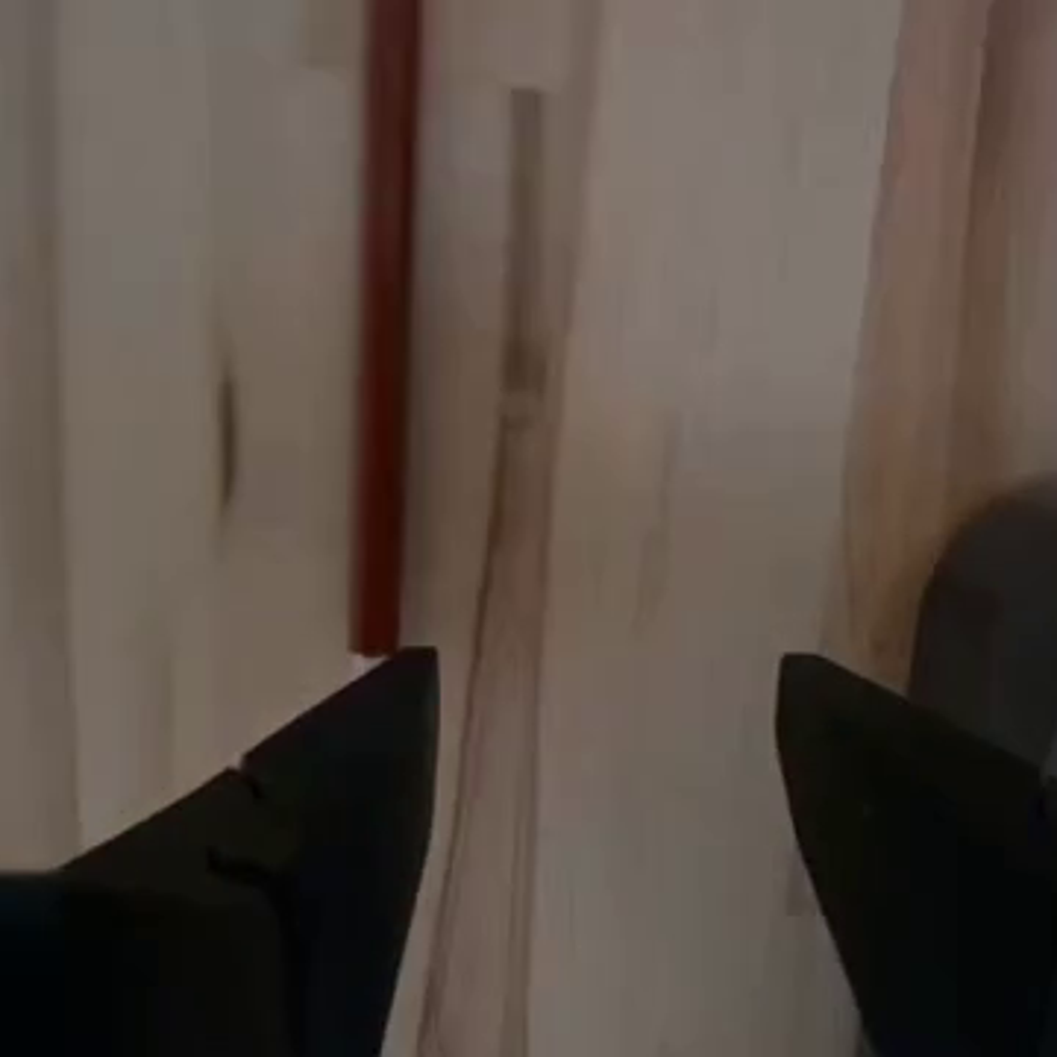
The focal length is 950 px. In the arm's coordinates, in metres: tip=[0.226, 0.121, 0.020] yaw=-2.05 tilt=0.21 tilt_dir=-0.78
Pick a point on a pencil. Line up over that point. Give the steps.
Pencil: pixel (380, 327)
Where the gripper would land: (593, 629)
Offset right in the picture ≈ -0.030 m
Offset up in the picture ≈ 0.045 m
Picture right, in the arm's axes = (cos(yaw), sin(yaw)) = (cos(-2.05), sin(-2.05)) = (-0.461, -0.887)
Picture up, in the arm's axes = (-sin(yaw), cos(yaw)) = (0.887, -0.461)
Move = offset right × picture right + offset up × picture up = -0.030 × (-0.461, -0.887) + 0.045 × (0.887, -0.461) = (0.054, 0.006) m
Goal = tip + move = (0.226, 0.121) + (0.054, 0.006) = (0.280, 0.127) m
Distance to move = √(0.054² + 0.006²) = 0.054 m
Lined up before the move (within 0.02 m)? 0.054 ≥ 0.02, so no
